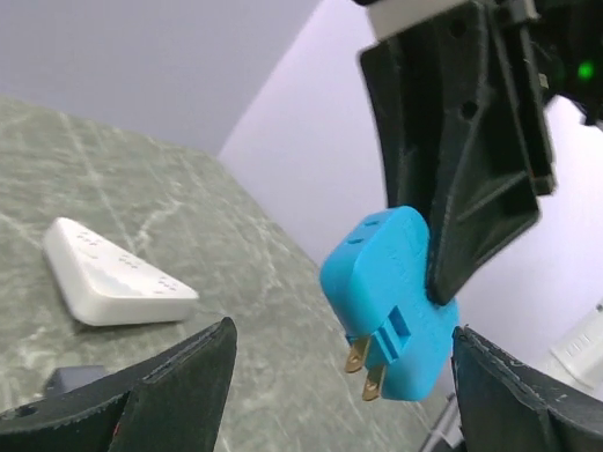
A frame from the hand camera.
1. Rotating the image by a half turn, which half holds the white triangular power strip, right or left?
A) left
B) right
B)
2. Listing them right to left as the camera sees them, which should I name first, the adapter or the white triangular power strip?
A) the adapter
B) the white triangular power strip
A)
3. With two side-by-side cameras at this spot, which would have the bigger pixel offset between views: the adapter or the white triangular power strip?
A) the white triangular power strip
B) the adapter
B)
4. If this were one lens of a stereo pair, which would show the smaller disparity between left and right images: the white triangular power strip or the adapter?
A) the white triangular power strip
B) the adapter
A)
